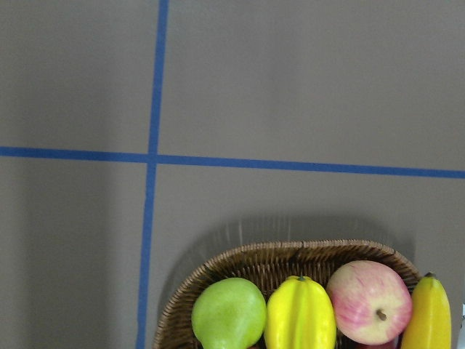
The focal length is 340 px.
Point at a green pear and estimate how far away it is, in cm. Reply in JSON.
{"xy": [226, 314], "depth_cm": 31.9}
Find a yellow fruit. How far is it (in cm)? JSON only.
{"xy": [300, 317], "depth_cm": 32.6}
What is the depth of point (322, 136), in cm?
38.8
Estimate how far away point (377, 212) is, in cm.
40.4
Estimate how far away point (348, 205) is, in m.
0.398
